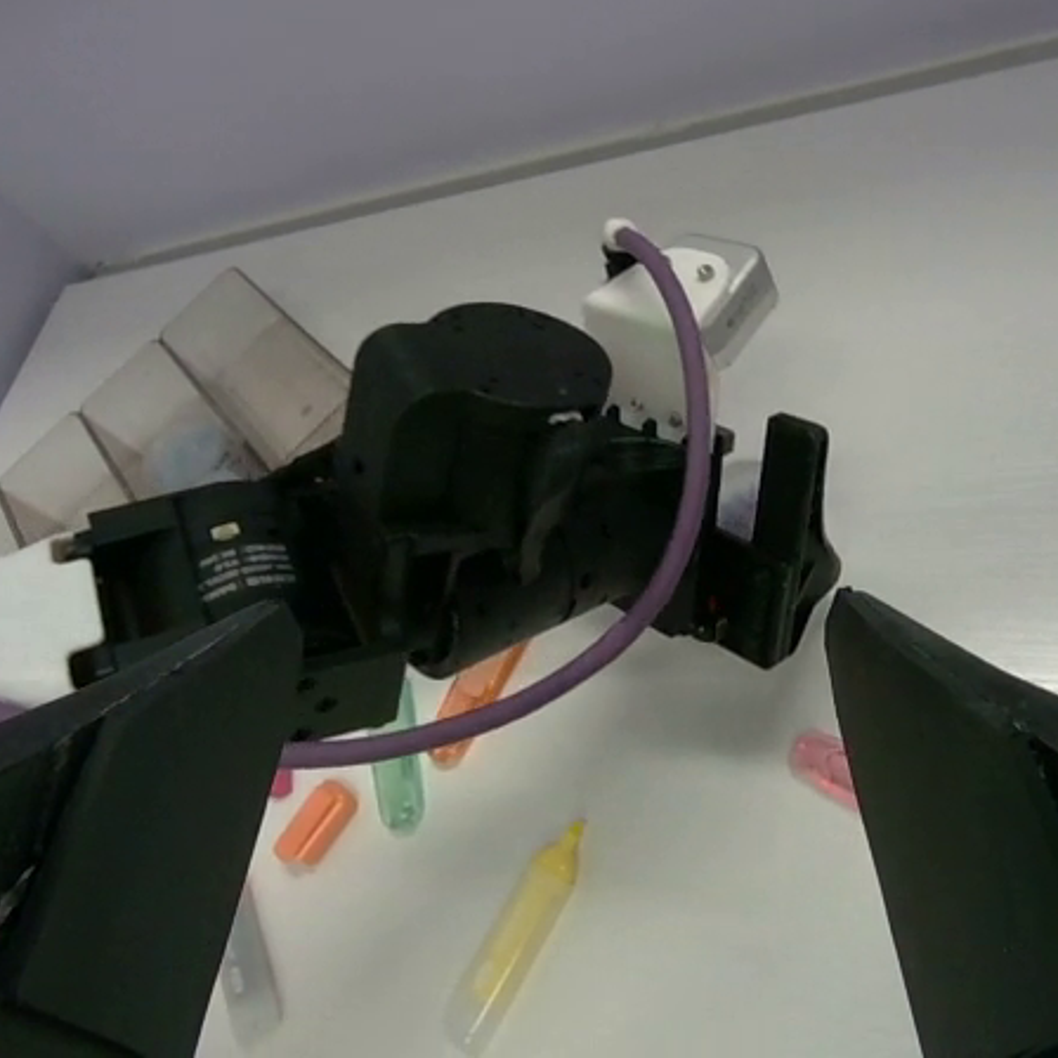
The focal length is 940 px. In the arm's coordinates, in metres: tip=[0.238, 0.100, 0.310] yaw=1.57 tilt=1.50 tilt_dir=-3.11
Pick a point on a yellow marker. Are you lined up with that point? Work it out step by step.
Yellow marker: at (497, 974)
Spot straight below the gripper: (866, 939)
Offset right in the image ≈ -0.158 m
Offset up in the image ≈ -0.003 m
Image right, in the arm's axes = (cos(yaw), sin(yaw)) = (cos(1.57), sin(1.57)) = (0.001, 1.000)
Image up, in the arm's axes = (-sin(yaw), cos(yaw)) = (-1.000, 0.001)
Move = offset right · image right + offset up · image up = -0.158 · (0.001, 1.000) + (-0.003) · (-1.000, 0.001) = (0.003, -0.158) m
Target = tip + move = (0.238, 0.100) + (0.003, -0.158) = (0.241, -0.058) m
Length of the move = √(0.003² + (-0.158)²) = 0.158 m
Lined up (within 0.02 m)? 0.158 ≥ 0.02, so no
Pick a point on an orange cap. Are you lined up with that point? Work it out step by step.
Orange cap: at (312, 832)
Spot straight below the gripper: (866, 939)
Offset right in the image ≈ -0.264 m
Offset up in the image ≈ 0.068 m
Image right, in the arm's axes = (cos(yaw), sin(yaw)) = (cos(1.57), sin(1.57)) = (0.001, 1.000)
Image up, in the arm's axes = (-sin(yaw), cos(yaw)) = (-1.000, 0.001)
Move = offset right · image right + offset up · image up = -0.264 · (0.001, 1.000) + 0.068 · (-1.000, 0.001) = (-0.068, -0.264) m
Target = tip + move = (0.238, 0.100) + (-0.068, -0.264) = (0.170, -0.164) m
Length of the move = √((-0.068)² + (-0.264)²) = 0.273 m
Lined up (within 0.02 m)? 0.273 ≥ 0.02, so no
